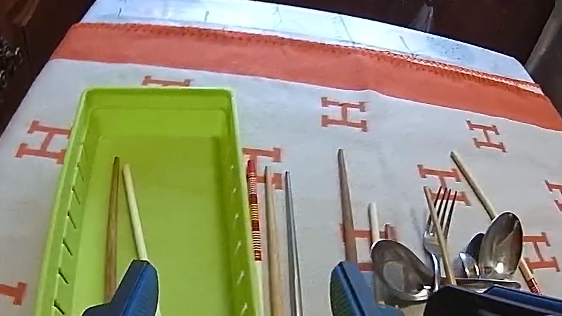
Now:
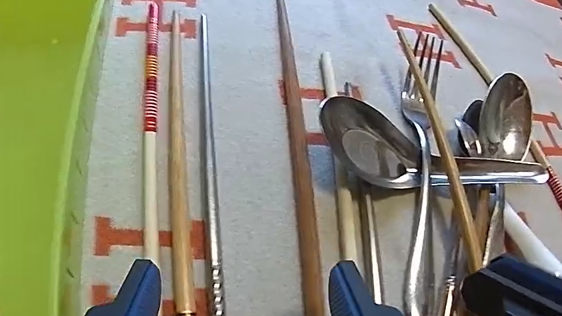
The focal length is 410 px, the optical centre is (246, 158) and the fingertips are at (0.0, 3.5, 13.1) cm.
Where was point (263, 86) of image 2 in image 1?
[330, 228]
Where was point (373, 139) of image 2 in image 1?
[401, 268]
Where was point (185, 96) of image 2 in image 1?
[278, 235]
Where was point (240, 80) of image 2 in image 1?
[314, 223]
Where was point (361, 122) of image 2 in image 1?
[395, 255]
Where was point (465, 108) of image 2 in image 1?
[470, 240]
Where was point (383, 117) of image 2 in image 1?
[410, 251]
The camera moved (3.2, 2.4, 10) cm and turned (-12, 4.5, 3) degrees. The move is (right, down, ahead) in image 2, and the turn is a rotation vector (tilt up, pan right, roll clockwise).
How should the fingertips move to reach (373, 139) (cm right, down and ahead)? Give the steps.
Match in image 1: (401, 268)
Lens distortion: too large to triangulate
Depth ≈ 18.9 cm
Right of the camera ≈ 6.1 cm
Down from the camera ≈ -0.9 cm
Offset = (right, down, depth) - fingertips = (6.1, -0.9, 18.9) - (0.0, 3.5, 13.1) = (6.1, -4.4, 5.8) cm
Would the fingertips close on that exact spot? no
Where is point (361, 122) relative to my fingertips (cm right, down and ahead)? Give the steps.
Match in image 1: (395, 255)
Lens distortion: too large to triangulate
Depth ≈ 18.8 cm
Right of the camera ≈ 5.5 cm
Down from the camera ≈ -1.7 cm
Offset = (right, down, depth) - fingertips = (5.5, -1.7, 18.8) - (0.0, 3.5, 13.1) = (5.5, -5.2, 5.7) cm
Would the fingertips close on that exact spot? no
